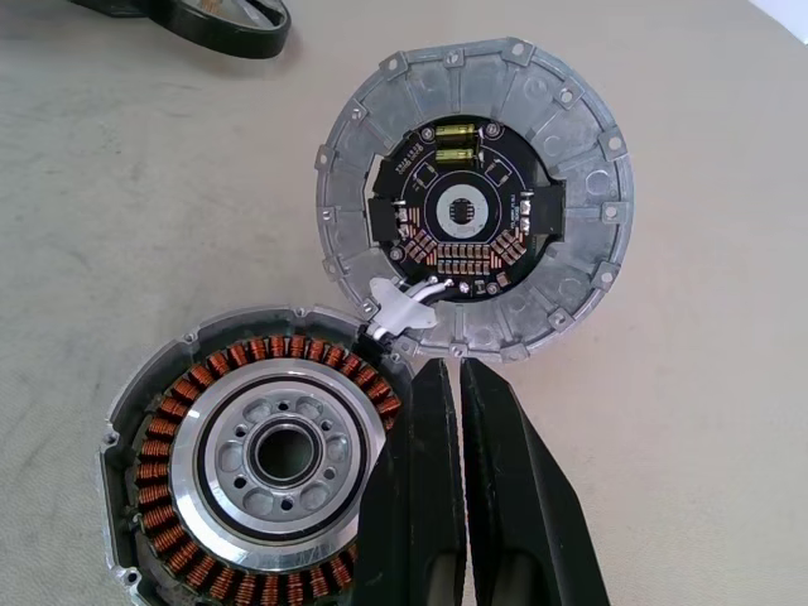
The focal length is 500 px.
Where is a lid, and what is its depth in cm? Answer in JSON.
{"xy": [475, 182], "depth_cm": 13.5}
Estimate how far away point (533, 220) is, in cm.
13.1
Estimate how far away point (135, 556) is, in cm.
10.9
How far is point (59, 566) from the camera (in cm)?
12.3
